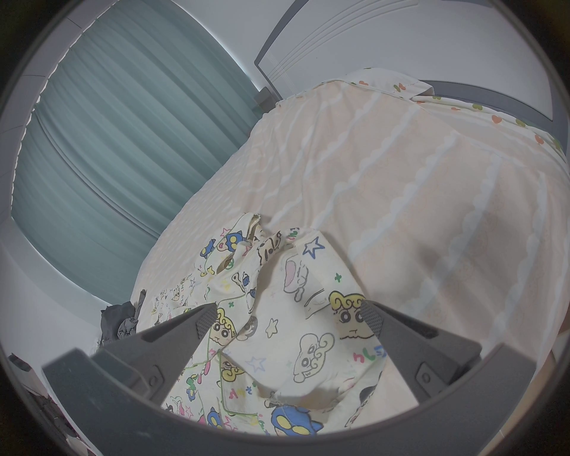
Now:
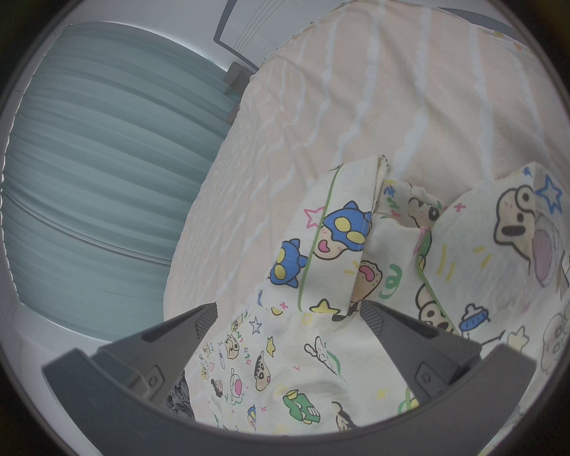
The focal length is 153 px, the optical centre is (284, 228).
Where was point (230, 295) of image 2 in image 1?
[188, 265]
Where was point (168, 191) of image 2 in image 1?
[178, 176]
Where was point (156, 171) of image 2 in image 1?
[174, 156]
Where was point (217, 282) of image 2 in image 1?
[185, 257]
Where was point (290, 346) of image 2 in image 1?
[198, 290]
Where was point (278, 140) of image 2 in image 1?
[248, 180]
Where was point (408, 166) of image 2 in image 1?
[276, 222]
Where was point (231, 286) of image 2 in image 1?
[190, 260]
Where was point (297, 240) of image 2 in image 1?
[214, 240]
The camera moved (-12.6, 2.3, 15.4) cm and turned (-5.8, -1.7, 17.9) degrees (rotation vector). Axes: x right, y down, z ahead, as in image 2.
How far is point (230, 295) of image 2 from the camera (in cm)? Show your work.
Match in image 1: (188, 265)
Lens distortion: too large to triangulate
Depth ≈ 26.1 cm
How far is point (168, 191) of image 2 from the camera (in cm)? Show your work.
Match in image 1: (178, 176)
Lens distortion: too large to triangulate
Depth ≈ 105.0 cm
